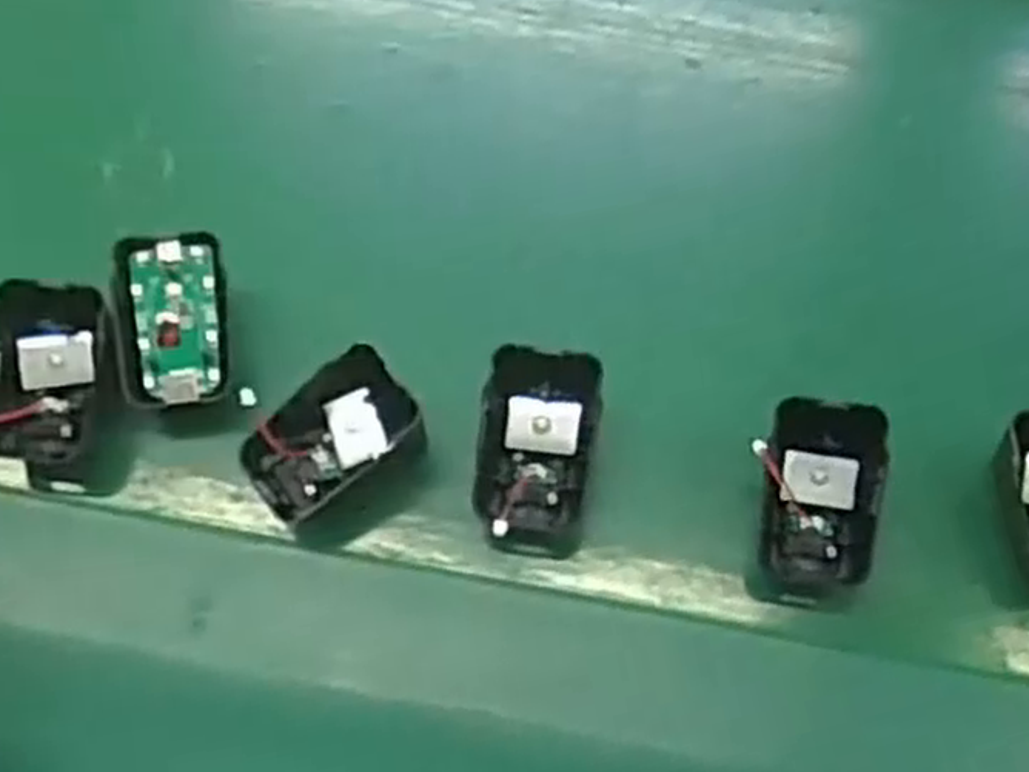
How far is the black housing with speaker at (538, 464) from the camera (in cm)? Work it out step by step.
Opposite edges: (547, 351), (515, 550)
Real span ~ 7.9 cm
Apparent span = sqrt((547 - 515)**2 + (550 - 351)**2) = 202 px
Focal length ~ 1170 px
Distance = focal length * real span / apparent span = 1170 * 7.9 / 202 = 45.8 cm
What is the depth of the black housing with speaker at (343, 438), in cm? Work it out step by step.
Opposite edges: (252, 486), (404, 386)
Real span ~ 7.0 cm
Apparent span = sqrt((404 - 252)**2 + (486 - 386)**2) = 182 px
Distance = focal length * real span / apparent span = 1170 * 7.0 / 182 = 45.0 cm
